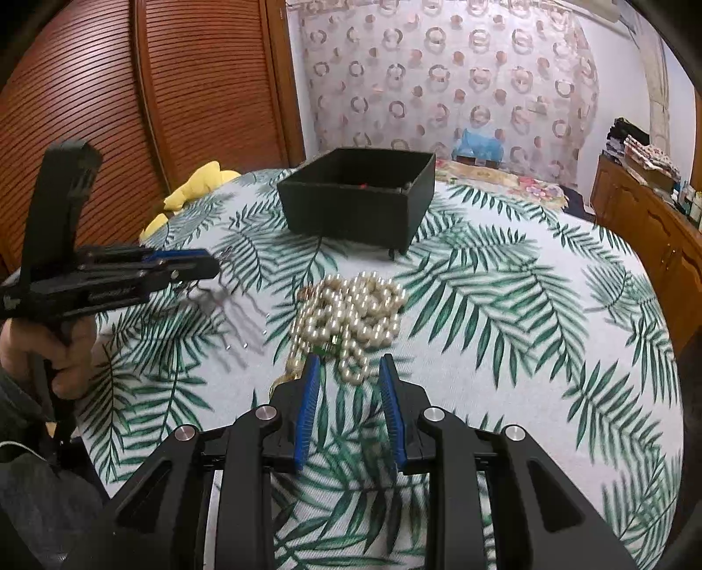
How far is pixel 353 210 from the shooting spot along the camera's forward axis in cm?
22.1

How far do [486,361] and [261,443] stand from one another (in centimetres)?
13.4

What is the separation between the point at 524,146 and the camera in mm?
1428

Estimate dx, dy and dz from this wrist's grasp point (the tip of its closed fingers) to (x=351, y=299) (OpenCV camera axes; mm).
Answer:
(0, -34, 53)

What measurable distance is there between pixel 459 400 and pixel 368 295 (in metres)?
0.092

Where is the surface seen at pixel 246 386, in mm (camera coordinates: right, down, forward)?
(-64, 56, 153)

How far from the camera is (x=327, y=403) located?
0.141 meters

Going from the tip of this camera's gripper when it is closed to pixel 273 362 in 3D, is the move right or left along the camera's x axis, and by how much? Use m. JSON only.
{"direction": "left", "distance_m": 0.050}

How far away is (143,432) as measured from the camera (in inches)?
5.00

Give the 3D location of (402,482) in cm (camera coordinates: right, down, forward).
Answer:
(2.5, 8.9, 10.6)

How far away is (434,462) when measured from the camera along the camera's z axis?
63mm

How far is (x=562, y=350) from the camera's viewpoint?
0.138 m

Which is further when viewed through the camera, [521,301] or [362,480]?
[521,301]

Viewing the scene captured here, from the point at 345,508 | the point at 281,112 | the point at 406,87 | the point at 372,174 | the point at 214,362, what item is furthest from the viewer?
the point at 406,87

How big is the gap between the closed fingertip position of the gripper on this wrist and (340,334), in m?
0.037

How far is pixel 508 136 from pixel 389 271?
79.70 inches

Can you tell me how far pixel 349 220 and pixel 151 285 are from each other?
0.167 meters

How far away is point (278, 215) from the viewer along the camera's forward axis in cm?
31.1

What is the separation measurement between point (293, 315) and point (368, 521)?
0.467 ft

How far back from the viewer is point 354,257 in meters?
0.231

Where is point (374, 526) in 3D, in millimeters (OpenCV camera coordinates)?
(11, 107, 91)

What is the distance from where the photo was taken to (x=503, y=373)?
13.8 cm

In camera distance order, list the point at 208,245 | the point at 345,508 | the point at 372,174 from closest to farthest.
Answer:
the point at 345,508 → the point at 208,245 → the point at 372,174

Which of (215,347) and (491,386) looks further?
(215,347)

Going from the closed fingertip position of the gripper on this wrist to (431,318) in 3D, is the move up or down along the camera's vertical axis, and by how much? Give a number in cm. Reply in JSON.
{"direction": "up", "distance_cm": 2.2}

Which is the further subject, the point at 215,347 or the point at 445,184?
the point at 445,184

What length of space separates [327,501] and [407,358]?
9.3 cm
